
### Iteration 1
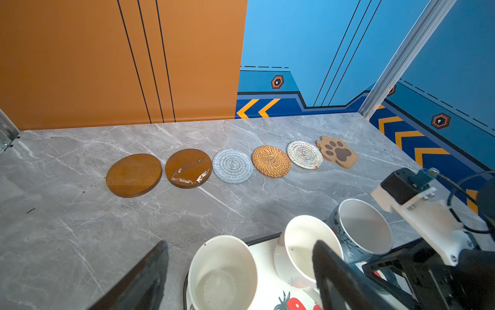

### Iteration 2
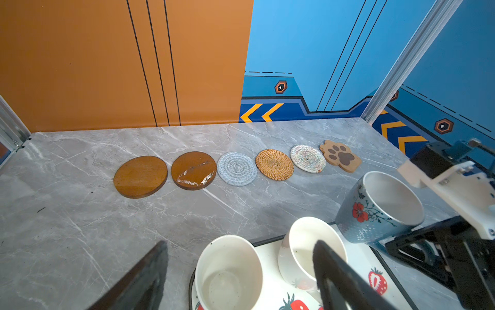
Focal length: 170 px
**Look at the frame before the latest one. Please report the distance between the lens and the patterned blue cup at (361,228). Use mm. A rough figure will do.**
304 mm

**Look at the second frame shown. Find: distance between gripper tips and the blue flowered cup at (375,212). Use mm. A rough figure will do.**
231 mm

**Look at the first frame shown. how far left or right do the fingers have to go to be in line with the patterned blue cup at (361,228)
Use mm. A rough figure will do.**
right 215 mm

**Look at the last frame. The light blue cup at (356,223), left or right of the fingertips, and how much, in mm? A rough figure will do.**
right 178 mm

